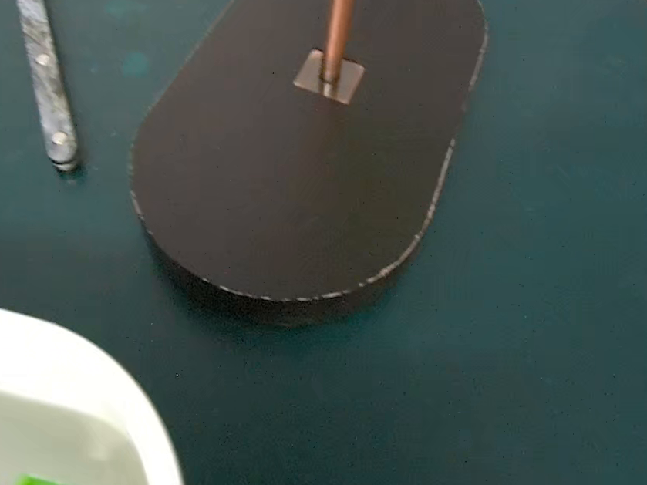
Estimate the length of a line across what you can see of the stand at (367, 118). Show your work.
True span ≈ 13.6 cm
Opposite edges: (223, 11), (446, 177)
Apparent span = √((446 − 223)² + (177 − 11)²) = 278 px
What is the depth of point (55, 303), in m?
0.197
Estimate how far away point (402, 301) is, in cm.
21.0
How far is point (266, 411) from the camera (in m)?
0.185
